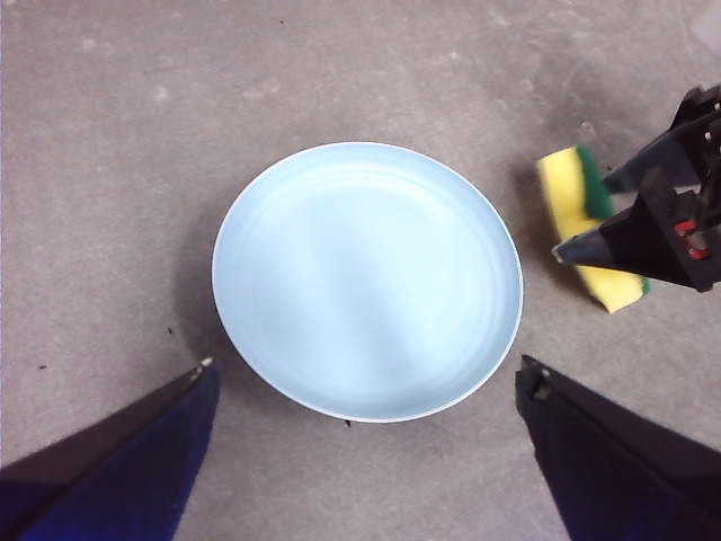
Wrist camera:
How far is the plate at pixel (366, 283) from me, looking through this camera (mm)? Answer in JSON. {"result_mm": 350}
